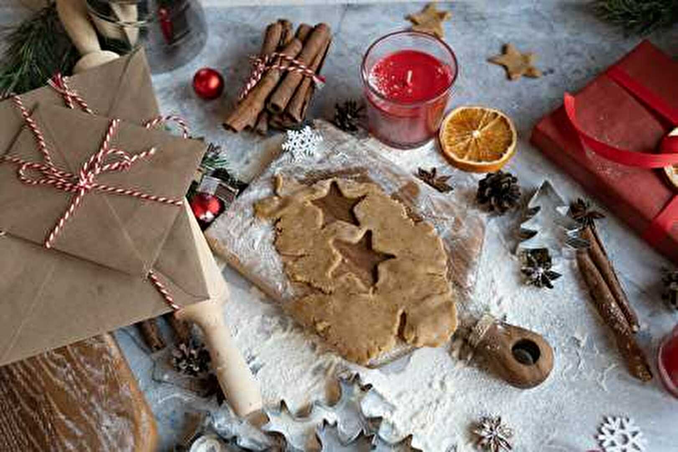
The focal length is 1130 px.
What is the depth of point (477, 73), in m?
0.99
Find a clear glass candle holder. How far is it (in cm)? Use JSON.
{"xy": [400, 112], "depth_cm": 90.4}
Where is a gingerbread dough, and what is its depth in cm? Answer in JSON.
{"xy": [360, 266], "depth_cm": 87.8}
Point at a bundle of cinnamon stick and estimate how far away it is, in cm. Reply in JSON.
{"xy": [610, 298], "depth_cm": 87.5}
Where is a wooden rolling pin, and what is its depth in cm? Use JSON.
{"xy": [221, 337], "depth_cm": 81.9}
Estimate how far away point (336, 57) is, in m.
1.00
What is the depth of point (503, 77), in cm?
98.4
